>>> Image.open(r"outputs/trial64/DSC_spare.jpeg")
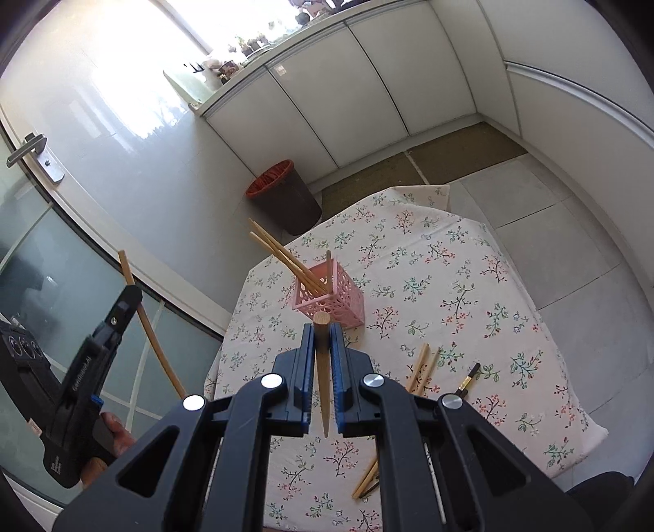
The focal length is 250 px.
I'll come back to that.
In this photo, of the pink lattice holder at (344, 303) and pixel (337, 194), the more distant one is pixel (337, 194).
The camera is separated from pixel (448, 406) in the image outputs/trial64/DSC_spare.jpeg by 6 cm.
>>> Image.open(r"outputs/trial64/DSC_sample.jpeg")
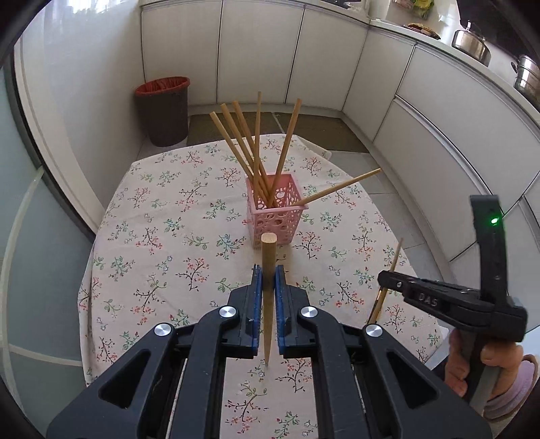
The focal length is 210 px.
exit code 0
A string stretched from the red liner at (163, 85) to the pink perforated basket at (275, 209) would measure 99 cm.
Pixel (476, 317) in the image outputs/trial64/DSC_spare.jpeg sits 30 cm from the camera.
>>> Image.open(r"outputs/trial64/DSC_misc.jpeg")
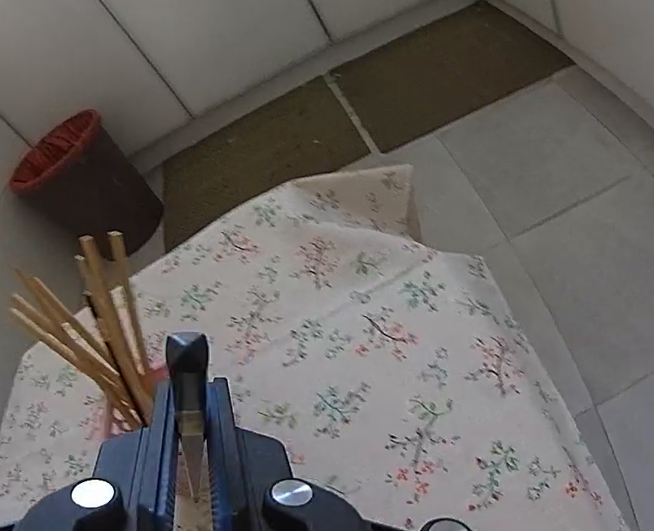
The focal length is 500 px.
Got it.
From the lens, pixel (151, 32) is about 102 cm away.
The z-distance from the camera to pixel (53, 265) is 105 cm.
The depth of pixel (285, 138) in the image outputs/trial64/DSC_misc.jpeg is 115 cm.
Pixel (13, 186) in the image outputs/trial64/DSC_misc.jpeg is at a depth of 94 cm.
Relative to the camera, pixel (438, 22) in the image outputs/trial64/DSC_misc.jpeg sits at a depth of 120 cm.
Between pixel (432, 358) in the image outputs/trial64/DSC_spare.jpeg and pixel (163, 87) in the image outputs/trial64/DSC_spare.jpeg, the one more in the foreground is pixel (432, 358) in the image outputs/trial64/DSC_spare.jpeg.
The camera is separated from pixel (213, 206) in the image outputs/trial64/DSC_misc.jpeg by 111 cm.
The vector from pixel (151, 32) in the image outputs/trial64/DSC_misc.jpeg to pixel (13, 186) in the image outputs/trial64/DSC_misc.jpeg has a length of 48 cm.
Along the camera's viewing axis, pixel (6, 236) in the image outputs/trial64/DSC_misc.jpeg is 92 cm out.
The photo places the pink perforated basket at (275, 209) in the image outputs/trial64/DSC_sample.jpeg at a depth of 27 cm.
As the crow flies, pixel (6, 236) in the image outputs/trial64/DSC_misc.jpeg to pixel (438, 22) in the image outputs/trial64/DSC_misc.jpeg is 119 cm.
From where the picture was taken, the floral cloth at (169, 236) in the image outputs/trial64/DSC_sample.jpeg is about 34 cm away.
